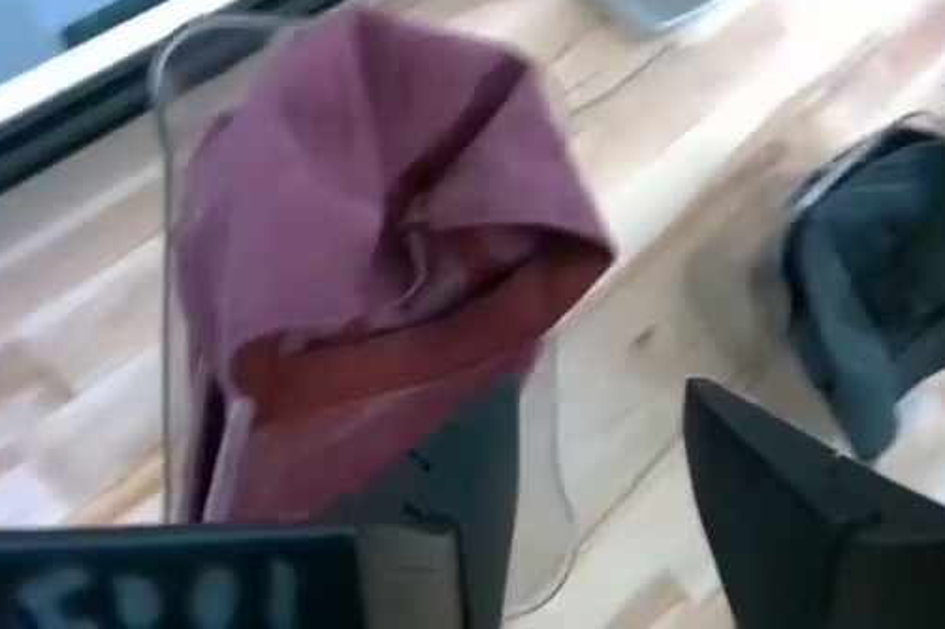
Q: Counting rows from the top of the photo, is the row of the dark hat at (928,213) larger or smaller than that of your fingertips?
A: smaller
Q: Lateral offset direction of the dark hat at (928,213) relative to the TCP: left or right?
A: right
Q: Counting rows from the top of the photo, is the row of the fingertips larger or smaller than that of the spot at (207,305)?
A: larger
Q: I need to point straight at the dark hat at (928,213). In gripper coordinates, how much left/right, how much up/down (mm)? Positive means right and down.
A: (220, 25)
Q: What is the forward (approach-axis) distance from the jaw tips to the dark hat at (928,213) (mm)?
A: 273
